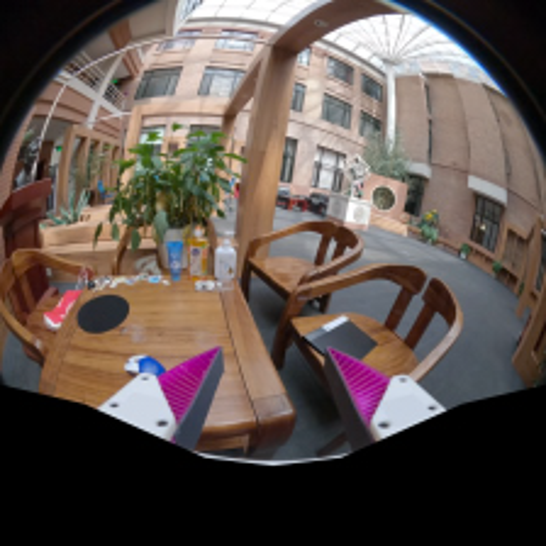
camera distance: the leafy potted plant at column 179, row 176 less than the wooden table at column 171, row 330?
nope
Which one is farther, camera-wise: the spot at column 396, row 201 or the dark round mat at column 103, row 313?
spot at column 396, row 201
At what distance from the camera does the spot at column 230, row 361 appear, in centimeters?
48.3
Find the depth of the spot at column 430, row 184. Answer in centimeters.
640.1
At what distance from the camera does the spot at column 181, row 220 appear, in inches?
44.8
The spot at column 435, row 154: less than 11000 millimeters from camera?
yep
